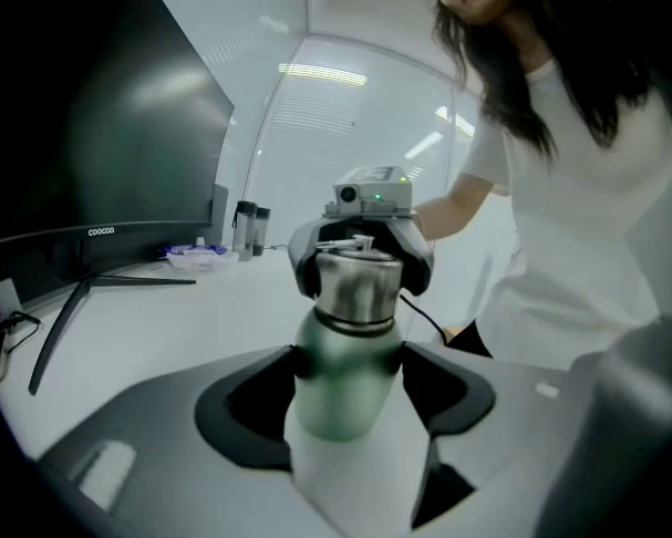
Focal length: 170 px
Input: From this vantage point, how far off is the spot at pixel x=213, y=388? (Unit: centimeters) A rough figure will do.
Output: That's 5 cm.
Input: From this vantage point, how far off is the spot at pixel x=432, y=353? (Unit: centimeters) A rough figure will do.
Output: That's 8 cm.
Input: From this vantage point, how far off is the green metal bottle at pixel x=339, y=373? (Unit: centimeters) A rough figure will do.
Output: That's 9 cm.
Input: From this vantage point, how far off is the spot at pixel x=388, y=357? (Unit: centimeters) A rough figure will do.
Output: That's 9 cm.
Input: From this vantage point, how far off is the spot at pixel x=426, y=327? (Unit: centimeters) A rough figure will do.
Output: That's 101 cm.
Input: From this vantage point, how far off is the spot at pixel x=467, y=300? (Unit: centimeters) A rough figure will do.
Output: That's 102 cm.
